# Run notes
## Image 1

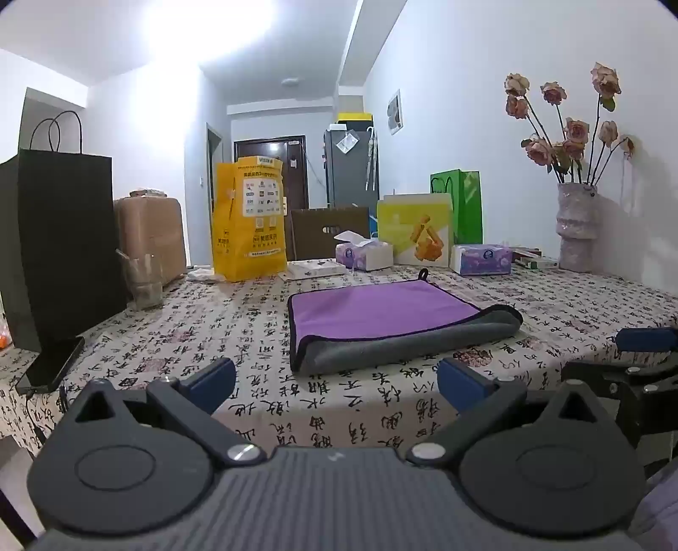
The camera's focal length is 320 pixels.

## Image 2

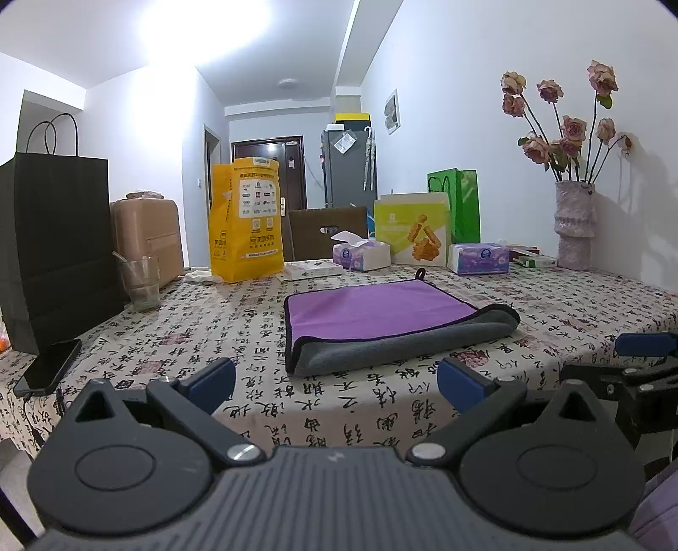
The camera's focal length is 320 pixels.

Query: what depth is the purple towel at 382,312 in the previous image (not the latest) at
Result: 19.1 in
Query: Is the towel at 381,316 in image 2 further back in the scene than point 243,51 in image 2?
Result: no
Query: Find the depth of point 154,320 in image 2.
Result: 19.7 in
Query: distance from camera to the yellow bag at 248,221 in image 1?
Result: 29.3 in
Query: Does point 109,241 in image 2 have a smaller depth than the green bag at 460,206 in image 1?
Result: yes
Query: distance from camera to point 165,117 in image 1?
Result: 100.9 in
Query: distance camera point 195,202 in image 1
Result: 123.4 in
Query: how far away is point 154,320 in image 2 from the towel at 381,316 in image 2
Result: 15.7 in
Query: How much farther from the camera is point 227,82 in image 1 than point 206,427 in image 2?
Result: 131.9 in
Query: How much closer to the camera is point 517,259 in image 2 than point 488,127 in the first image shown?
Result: 15.7 in
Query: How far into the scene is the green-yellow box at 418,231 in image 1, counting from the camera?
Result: 33.0 in
